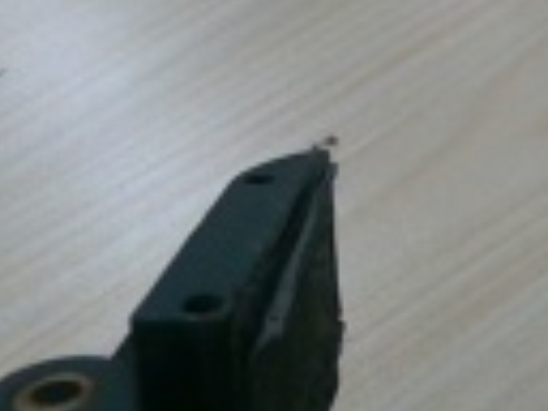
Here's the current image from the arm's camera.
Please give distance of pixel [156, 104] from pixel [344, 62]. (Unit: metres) approx 0.049 metres
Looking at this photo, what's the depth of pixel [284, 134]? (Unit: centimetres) 21.2 centimetres or so.
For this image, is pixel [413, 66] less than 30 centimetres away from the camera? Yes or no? Yes
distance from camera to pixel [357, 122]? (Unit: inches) Approximately 8.1 inches.
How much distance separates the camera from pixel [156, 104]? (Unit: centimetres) I'd estimate 24.2 centimetres.
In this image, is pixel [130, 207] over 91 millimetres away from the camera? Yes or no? Yes
